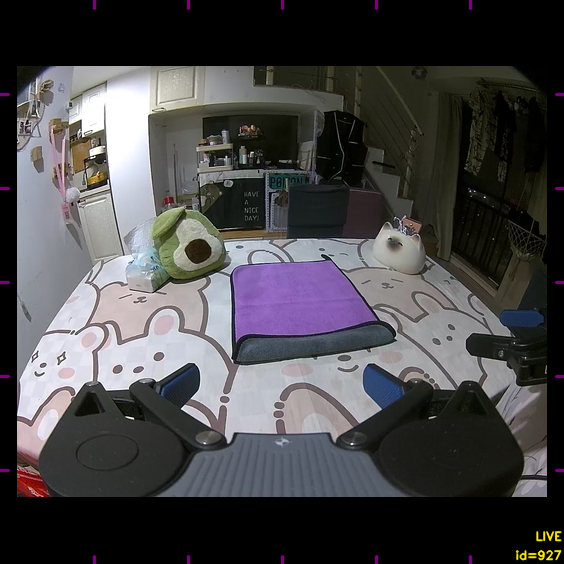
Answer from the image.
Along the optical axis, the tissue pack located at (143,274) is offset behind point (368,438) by 0.459 metres.
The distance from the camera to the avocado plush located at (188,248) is 0.559 metres.
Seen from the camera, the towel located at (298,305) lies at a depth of 0.517 metres.
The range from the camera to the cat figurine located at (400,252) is 0.639 metres.
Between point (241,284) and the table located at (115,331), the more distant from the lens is point (241,284).
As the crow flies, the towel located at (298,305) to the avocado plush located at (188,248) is 0.297 metres.
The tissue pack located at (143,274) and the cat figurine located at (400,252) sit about 0.679 metres from each other.
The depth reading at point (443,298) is 0.564 metres.
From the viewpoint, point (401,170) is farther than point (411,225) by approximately 1.371 metres.
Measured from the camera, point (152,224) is 0.542 metres away.
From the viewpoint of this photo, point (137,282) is 0.532 metres away.
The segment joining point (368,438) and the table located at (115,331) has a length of 0.521 metres.
